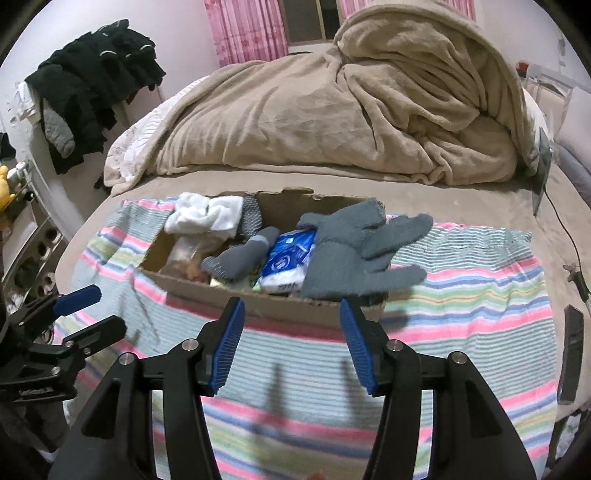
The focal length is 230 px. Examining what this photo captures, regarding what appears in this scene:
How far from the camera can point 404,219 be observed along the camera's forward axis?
0.17 m

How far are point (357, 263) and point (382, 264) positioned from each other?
0.067 ft

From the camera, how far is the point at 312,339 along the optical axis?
20.3 centimetres

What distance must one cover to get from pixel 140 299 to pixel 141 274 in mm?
50

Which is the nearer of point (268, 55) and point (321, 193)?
point (321, 193)

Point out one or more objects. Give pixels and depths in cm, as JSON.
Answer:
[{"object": "bunched white cloth", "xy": [207, 218], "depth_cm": 24.0}, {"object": "striped towel", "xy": [461, 295], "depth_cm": 19.6}, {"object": "blue-and-white packet", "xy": [286, 258], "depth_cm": 21.7}, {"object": "grey fuzzy glove", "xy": [351, 251], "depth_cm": 17.9}, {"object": "shallow cardboard box", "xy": [280, 306], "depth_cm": 17.9}]

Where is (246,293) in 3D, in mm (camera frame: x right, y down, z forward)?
(-36, 40, 173)

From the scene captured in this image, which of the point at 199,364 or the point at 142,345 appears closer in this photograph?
the point at 199,364

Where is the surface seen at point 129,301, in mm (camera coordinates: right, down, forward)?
(-212, 77, 234)

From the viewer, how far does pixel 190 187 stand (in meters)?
0.49

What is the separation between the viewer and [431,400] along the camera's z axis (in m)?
0.13

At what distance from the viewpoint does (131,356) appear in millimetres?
62

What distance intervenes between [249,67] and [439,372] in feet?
2.68

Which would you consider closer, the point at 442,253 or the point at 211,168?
the point at 442,253

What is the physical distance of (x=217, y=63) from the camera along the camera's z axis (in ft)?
7.15

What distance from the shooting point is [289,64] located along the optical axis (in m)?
0.52

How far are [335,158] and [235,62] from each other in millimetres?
2775

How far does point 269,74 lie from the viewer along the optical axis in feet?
1.69
